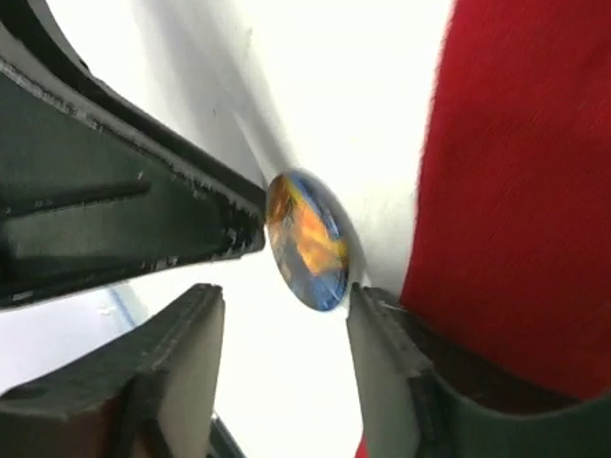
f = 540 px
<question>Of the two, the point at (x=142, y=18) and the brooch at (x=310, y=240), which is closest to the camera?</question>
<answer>brooch at (x=310, y=240)</answer>
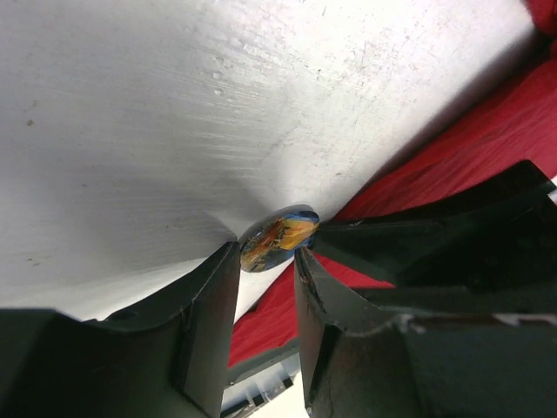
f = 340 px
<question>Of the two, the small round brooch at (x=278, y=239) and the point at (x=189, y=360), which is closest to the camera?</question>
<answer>point at (x=189, y=360)</answer>
